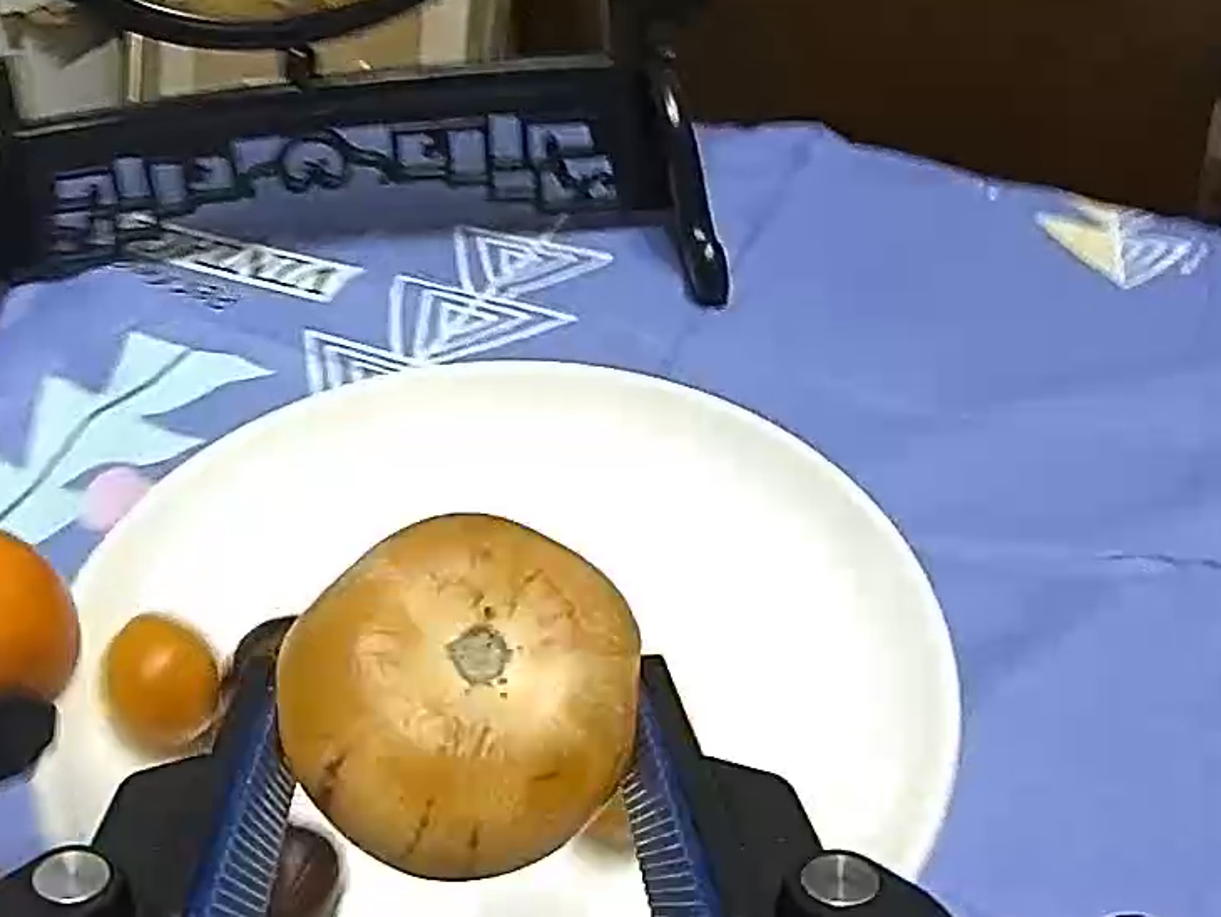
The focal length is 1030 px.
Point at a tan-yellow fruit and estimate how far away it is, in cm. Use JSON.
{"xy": [455, 695], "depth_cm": 10.3}
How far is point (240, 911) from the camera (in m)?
0.087
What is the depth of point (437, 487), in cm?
36.0
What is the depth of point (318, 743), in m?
0.105
